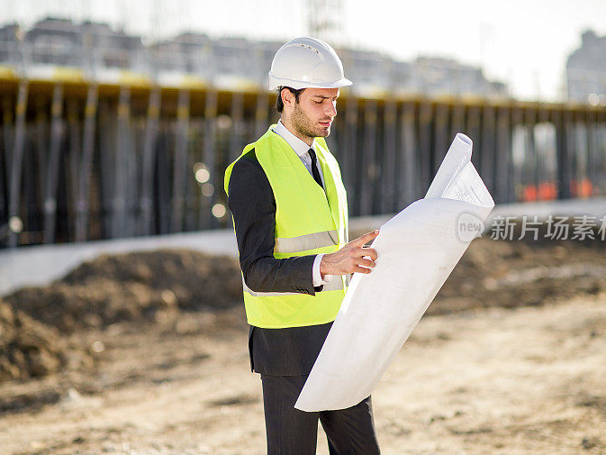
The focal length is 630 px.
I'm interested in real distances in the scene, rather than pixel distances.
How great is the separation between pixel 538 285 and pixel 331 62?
30.9ft

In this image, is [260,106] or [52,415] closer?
[52,415]

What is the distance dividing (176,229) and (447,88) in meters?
9.33

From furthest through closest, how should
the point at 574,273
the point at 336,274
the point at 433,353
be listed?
the point at 574,273, the point at 433,353, the point at 336,274

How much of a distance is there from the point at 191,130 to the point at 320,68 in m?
13.3

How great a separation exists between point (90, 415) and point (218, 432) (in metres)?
1.34

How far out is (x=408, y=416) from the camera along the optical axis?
15.2ft

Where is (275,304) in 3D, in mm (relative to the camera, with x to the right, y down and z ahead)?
(-86, 244, 2019)

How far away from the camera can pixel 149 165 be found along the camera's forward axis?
13687 mm

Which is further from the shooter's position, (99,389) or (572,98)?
(572,98)

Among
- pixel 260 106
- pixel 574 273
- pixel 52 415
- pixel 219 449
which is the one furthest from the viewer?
pixel 260 106

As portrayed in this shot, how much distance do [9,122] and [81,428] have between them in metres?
10.1

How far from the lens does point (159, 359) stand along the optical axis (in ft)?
23.8

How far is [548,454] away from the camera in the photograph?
12.1ft

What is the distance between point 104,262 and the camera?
10.4 meters

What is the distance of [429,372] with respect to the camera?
5907mm

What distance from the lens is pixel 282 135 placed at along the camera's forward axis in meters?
2.10

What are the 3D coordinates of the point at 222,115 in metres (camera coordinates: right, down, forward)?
(-1.94, -2.70, 15.32)

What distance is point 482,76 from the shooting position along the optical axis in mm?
19815

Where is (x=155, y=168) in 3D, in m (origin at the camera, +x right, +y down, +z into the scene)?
(-3.40, -1.37, 14.55)

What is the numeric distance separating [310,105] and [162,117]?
13.1 meters

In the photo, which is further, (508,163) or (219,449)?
(508,163)

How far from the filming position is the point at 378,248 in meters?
1.84
